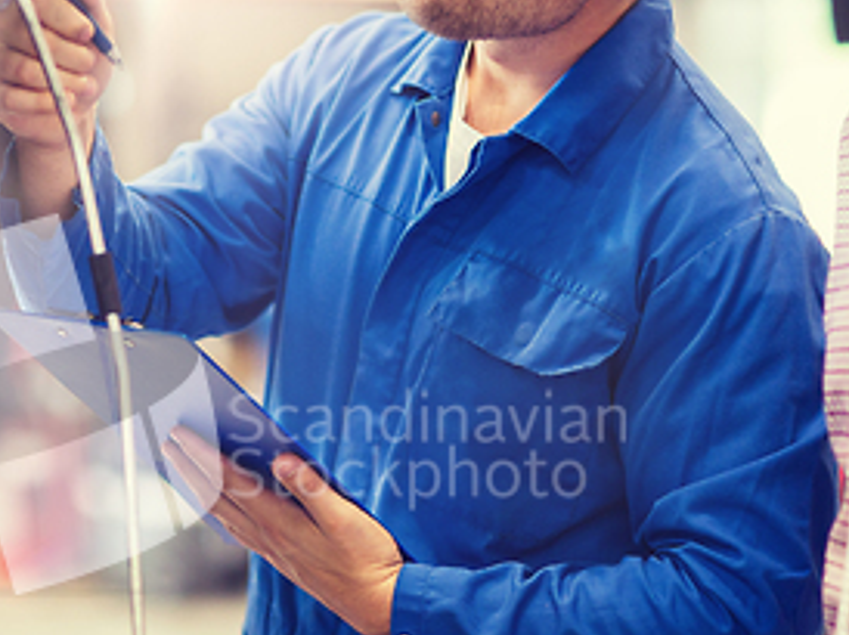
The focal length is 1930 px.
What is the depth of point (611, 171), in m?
1.424
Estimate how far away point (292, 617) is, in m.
1.544
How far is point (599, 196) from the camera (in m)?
1.420
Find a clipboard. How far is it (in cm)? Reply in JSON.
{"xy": [159, 394], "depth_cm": 131.7}
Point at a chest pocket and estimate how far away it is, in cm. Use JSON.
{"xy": [522, 410], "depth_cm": 142.1}
